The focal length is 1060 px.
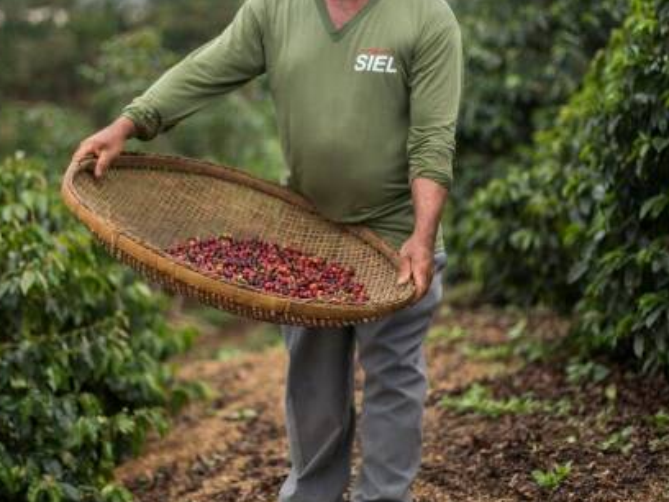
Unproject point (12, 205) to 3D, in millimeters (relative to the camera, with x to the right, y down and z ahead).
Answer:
(-1287, -181, 4233)

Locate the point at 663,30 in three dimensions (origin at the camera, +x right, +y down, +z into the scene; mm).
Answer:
(1258, -844, 4008)

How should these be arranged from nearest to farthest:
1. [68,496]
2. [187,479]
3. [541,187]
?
[68,496], [187,479], [541,187]

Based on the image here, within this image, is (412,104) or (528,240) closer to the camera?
(412,104)

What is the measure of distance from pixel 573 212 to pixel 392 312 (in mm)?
2216

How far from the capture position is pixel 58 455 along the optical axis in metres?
4.08

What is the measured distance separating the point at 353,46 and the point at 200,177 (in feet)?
2.62

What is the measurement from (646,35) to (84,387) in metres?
2.82

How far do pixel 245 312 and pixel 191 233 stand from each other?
2.37ft

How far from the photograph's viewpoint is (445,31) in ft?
10.0

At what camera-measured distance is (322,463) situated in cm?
338

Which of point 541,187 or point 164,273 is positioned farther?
point 541,187

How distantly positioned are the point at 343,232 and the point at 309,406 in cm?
55

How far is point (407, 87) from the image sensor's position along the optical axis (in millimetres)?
3113

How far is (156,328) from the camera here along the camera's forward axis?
5.44m

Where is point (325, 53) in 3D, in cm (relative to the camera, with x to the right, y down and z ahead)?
(-3, -58, 309)

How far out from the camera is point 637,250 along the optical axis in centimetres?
433

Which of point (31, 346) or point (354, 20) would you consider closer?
point (354, 20)

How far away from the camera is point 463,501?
12.3ft

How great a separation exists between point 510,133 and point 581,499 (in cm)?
455

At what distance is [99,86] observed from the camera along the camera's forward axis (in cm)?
1768

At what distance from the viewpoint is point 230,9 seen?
20.6 meters

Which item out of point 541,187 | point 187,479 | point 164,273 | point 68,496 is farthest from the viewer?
point 541,187
